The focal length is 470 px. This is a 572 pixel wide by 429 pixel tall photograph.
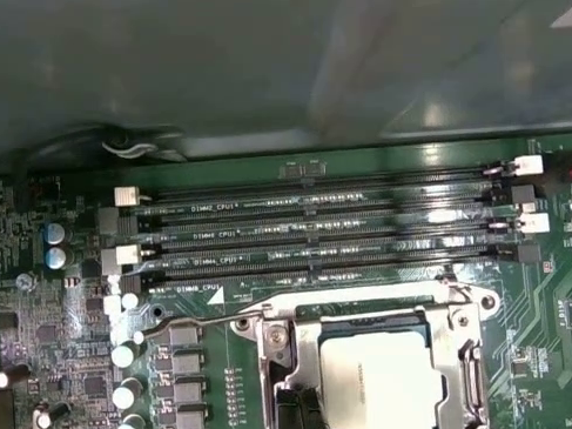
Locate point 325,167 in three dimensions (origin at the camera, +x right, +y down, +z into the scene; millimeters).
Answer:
(15, -18, 179)

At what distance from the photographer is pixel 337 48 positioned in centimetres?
8.9

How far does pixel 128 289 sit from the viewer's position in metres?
0.16

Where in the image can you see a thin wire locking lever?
(210, 320)

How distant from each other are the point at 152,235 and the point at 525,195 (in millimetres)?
134

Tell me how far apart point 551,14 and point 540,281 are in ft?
0.43

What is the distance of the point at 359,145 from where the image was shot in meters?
0.18

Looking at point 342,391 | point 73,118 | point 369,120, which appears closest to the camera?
point 73,118

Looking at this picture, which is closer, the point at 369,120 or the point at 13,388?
the point at 369,120

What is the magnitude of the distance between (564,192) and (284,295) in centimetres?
11.6

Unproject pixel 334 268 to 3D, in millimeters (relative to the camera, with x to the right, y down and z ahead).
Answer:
(18, 20, 177)

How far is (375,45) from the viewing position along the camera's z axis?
88 mm

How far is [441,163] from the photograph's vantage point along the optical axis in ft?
0.59

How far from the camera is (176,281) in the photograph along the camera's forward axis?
0.572ft

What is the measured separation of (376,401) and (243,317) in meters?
0.06

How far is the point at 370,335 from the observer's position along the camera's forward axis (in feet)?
0.56

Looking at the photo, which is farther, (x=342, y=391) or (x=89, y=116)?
(x=342, y=391)

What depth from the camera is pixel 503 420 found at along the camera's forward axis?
0.586 feet
